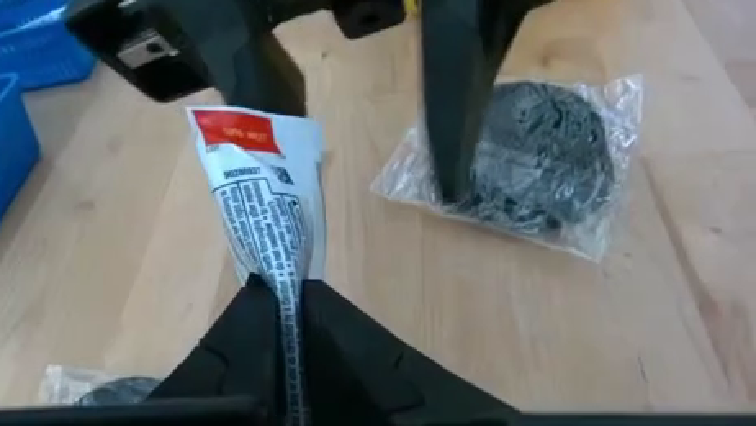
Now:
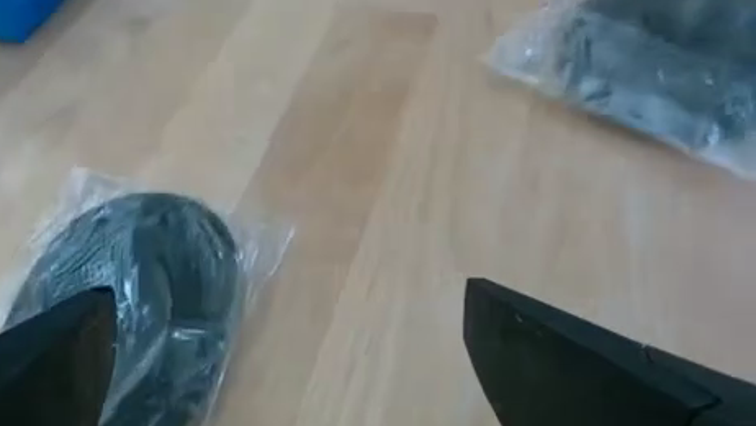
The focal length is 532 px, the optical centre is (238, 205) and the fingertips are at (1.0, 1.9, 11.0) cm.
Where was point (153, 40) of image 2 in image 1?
[97, 222]
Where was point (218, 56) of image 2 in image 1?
[155, 228]
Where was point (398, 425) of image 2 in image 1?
out of view
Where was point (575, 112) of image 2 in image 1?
[456, 223]
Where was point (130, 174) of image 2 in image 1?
[99, 363]
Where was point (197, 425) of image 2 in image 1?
out of view
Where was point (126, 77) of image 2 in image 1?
[81, 264]
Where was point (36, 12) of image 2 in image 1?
out of view
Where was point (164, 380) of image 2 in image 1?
out of view
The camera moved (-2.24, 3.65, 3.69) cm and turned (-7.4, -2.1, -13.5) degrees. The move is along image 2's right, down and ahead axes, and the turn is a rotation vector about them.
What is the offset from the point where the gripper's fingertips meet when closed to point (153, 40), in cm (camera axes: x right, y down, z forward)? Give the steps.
Match in image 1: (97, 222)
Lens distortion: small
With the camera's turn undone = (97, 222) rotated by (7.4, 2.1, 13.5) degrees = (124, 123)
Parallax in y = 123 − 40 = 83 px
Pixels from centre = 123 − 205 = -82 px
Depth = (focal length × move down − pixels from centre × move ahead) ÷ parallax = (532 × 3.65 − (-82) × 3.69) ÷ 83 = (1941.8 − (-302.58)) ÷ 83 = 2244.38 ÷ 83 = 27.0 cm
Right of the camera = (x − centre x) × depth ÷ focal length = (153 − 238) × 27.0 ÷ 532 = -4.3 cm
Down from the camera = (y − centre y) × depth ÷ focal length = (40 − 205) × 27.0 ÷ 532 = -8.4 cm
Offset = (right, down, depth) − fingertips = (-4.3, -8.4, 27.0) − (1.0, 1.9, 11.0) = (-5.3, -10.3, 16.0) cm
Between the fingers? no
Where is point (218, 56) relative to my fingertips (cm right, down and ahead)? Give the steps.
Match in image 1: (155, 228)
Lens distortion: small
With the camera's turn undone = (155, 228) rotated by (7.4, 2.1, 13.5) degrees = (179, 142)
Parallax in y = 142 − 56 = 86 px
Pixels from centre = 142 − 205 = -63 px
Depth = (focal length × move down − pixels from centre × move ahead) ÷ parallax = (532 × 3.65 − (-63) × 3.69) ÷ 86 = (1941.8 − (-232.47)) ÷ 86 = 2174.27 ÷ 86 = 25.3 cm
Right of the camera = (x − centre x) × depth ÷ focal length = (218 − 238) × 25.3 ÷ 532 = -1.0 cm
Down from the camera = (y − centre y) × depth ÷ focal length = (56 − 205) × 25.3 ÷ 532 = -7.1 cm
Offset = (right, down, depth) − fingertips = (-1.0, -7.1, 25.3) − (1.0, 1.9, 11.0) = (-2.0, -9.0, 14.3) cm
Between the fingers? no
